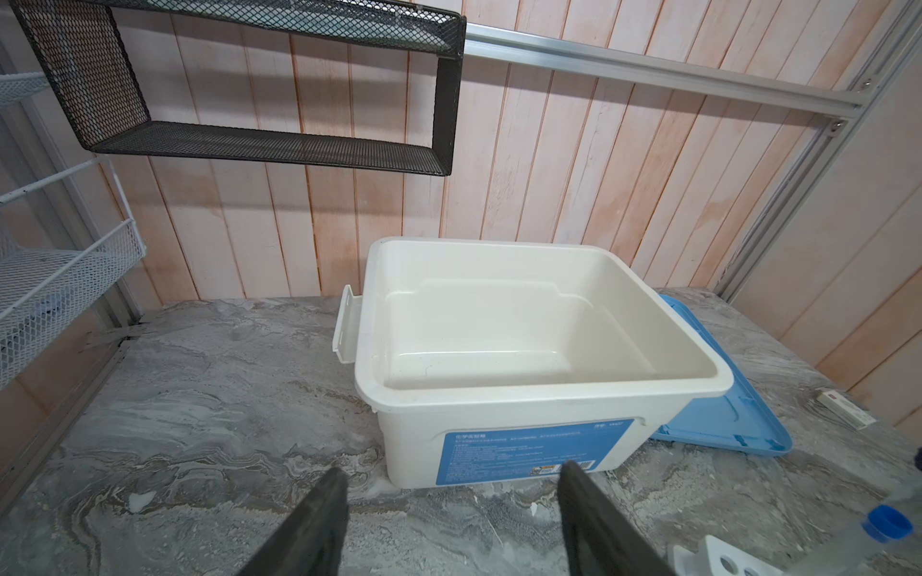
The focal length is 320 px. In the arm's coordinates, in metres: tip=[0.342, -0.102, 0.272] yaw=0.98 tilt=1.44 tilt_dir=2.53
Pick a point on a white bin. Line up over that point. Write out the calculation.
White bin: at (520, 353)
Going straight down, the gripper lands: below the image
Gap right in the image ≈ 0.140 m
Gap up in the image ≈ 0.324 m
Image right, in the arm's axes = (cos(yaw), sin(yaw)) = (cos(0.98), sin(0.98)) = (0.557, 0.830)
Image up, in the arm's axes = (-sin(yaw), cos(yaw)) = (-0.830, 0.557)
Move = gap right * image right + gap up * image up = 0.140 * (0.557, 0.830) + 0.324 * (-0.830, 0.557) = (-0.191, 0.297) m
Target = tip + move = (0.342, -0.102) + (-0.191, 0.297) = (0.151, 0.195) m
Distance to move = sqrt((-0.191)^2 + 0.297^2) = 0.353 m
Lined up already (within 0.02 m)? 0.353 >= 0.02, so no
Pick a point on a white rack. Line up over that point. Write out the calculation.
White rack: at (84, 274)
Going straight down, the gripper lands: below the image
Gap right in the image ≈ -0.354 m
Gap up in the image ≈ 0.235 m
Image right, in the arm's axes = (cos(yaw), sin(yaw)) = (cos(0.98), sin(0.98)) = (0.557, 0.830)
Image up, in the arm's axes = (-sin(yaw), cos(yaw)) = (-0.830, 0.557)
Move = gap right * image right + gap up * image up = -0.354 * (0.557, 0.830) + 0.235 * (-0.830, 0.557) = (-0.392, -0.163) m
Target = tip + move = (0.342, -0.102) + (-0.392, -0.163) = (-0.050, -0.265) m
Distance to move = sqrt((-0.392)^2 + (-0.163)^2) = 0.425 m
Lined up already (within 0.02 m)? 0.425 >= 0.02, so no
